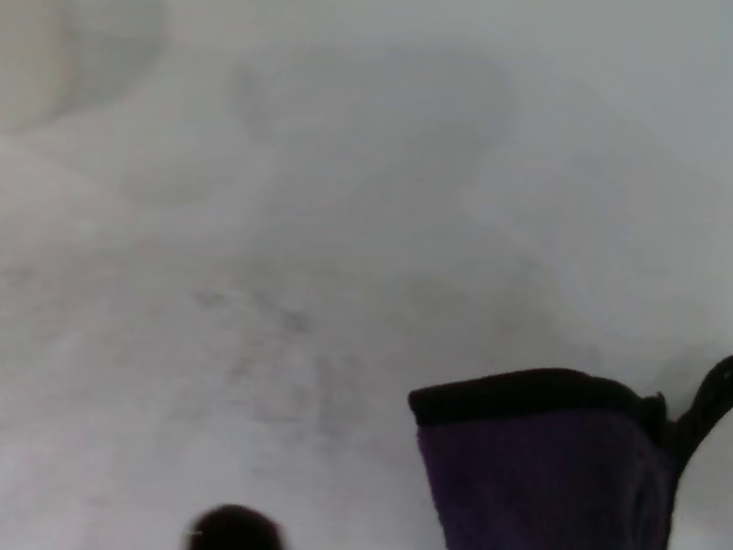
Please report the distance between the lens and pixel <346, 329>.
About 28.6 cm.
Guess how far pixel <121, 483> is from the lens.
About 26.8 cm.
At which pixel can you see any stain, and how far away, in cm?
<295, 321>, 28.8 cm
